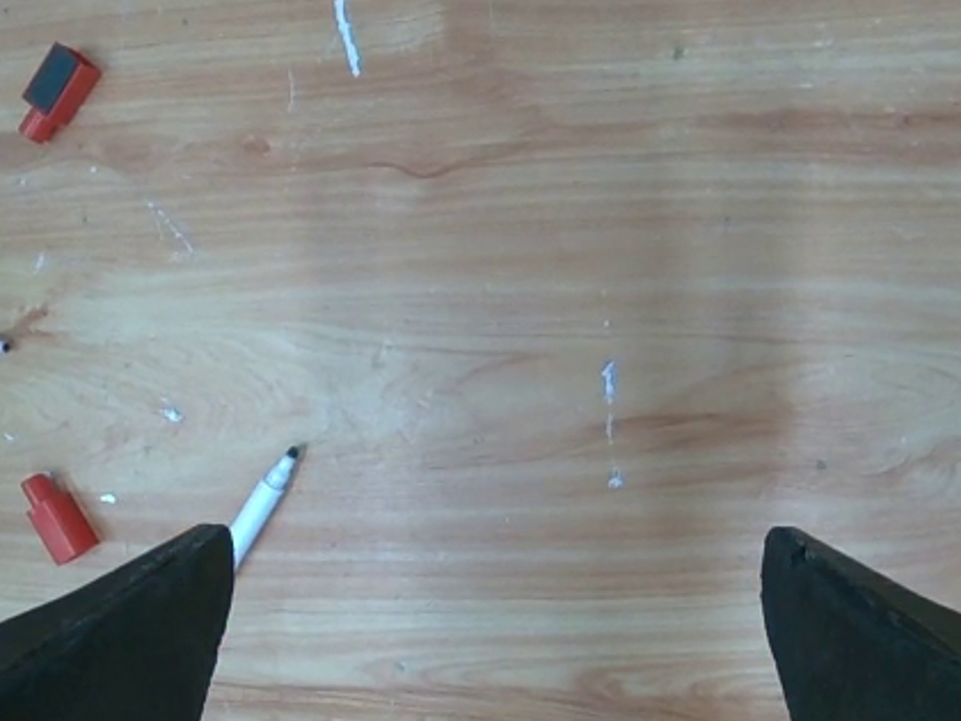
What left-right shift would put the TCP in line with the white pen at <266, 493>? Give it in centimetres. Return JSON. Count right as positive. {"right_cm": -7.6}
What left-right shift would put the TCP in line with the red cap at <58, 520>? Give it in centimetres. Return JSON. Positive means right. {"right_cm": -15.7}
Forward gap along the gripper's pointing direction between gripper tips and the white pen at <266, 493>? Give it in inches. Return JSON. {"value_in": 4.0}
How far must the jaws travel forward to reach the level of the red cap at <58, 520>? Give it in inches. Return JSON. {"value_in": 4.1}
